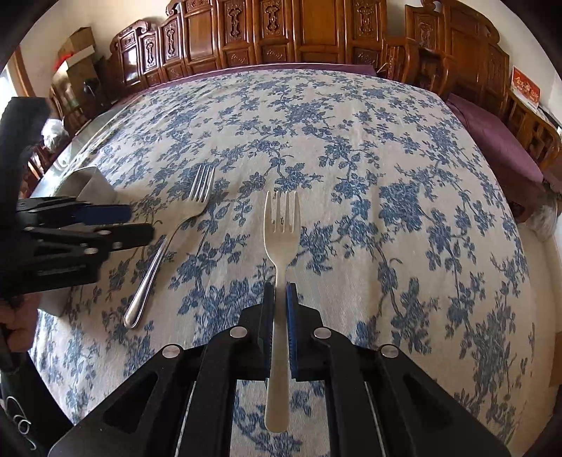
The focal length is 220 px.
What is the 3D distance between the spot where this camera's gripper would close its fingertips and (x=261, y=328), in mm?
44

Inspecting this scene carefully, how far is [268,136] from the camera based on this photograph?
26.4cm

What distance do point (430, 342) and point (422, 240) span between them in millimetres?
90

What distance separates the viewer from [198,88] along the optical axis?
44.5 cm

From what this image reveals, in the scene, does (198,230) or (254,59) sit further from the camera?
(254,59)

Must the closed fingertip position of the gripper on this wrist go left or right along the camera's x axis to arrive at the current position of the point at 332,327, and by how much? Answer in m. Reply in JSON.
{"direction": "right", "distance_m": 0.036}

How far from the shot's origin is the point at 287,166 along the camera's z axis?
22.7 cm

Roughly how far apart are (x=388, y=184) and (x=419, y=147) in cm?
10.8

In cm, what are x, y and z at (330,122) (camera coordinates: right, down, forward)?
(7.3, -16.5, 27.4)

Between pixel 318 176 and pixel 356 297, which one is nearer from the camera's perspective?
pixel 356 297

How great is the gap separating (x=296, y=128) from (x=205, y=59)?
125.0 centimetres

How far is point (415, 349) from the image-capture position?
4.69 inches

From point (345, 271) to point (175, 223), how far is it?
0.166 m

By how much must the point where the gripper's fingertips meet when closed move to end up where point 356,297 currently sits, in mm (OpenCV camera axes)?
(55, 7, 18)

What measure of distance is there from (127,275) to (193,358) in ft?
0.518

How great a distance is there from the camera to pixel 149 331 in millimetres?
145

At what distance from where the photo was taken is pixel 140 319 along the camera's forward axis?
151mm

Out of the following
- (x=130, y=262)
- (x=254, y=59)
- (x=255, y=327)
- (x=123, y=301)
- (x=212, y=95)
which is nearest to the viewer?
(x=255, y=327)

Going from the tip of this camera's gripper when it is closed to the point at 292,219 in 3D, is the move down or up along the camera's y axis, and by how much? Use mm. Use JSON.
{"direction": "up", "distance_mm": 49}

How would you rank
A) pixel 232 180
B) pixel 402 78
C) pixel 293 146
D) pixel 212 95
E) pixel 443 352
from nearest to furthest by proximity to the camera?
pixel 443 352 < pixel 232 180 < pixel 293 146 < pixel 212 95 < pixel 402 78

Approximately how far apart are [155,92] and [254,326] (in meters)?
0.819

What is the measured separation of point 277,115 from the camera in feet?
0.969

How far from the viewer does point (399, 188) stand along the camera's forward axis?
7.80 inches

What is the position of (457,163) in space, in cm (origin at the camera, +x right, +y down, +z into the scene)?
(24.9, -10.4, 21.4)

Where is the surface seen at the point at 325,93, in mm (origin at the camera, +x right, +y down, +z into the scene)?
(88, -273, 339)

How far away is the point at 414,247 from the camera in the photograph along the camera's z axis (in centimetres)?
16.2

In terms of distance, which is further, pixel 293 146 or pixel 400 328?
pixel 293 146
